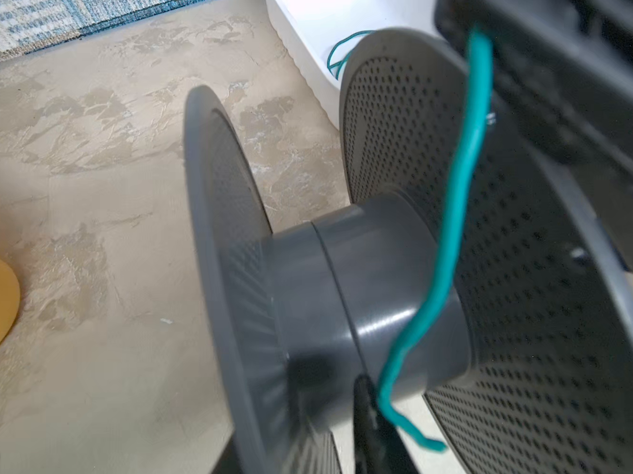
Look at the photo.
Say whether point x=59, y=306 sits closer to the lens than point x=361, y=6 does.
Yes.
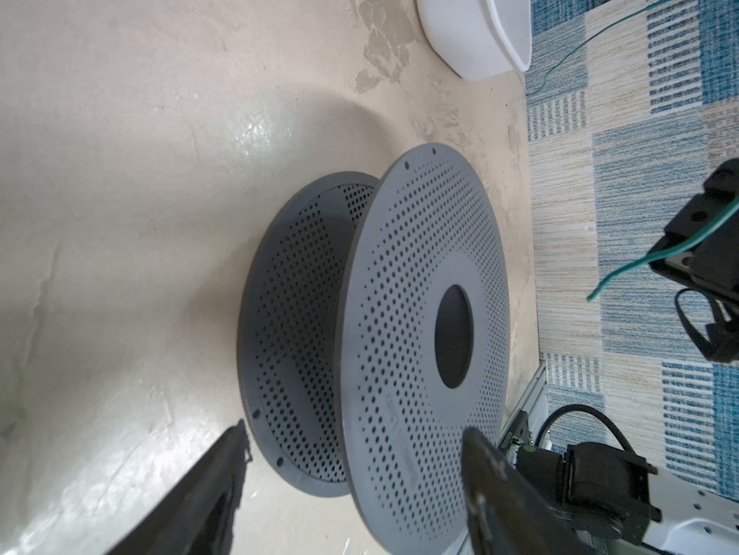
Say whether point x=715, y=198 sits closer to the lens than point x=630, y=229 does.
Yes.
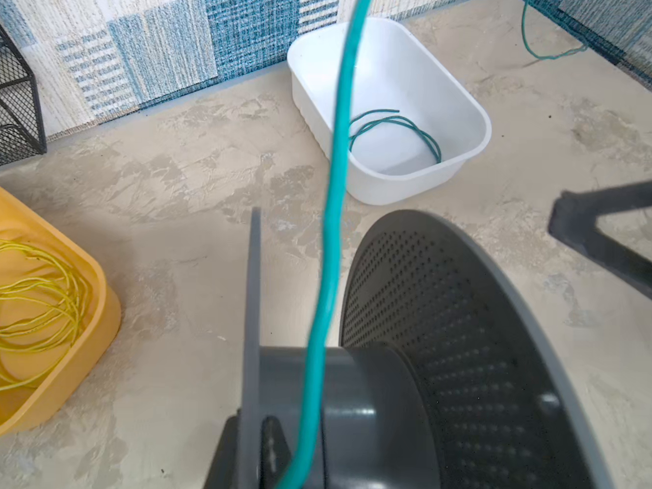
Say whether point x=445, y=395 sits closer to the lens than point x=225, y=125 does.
Yes.
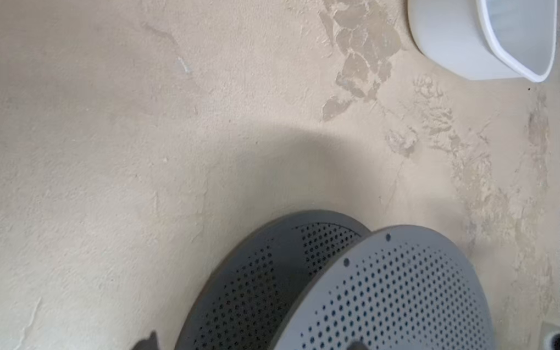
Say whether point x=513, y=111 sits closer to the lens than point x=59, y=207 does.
No.
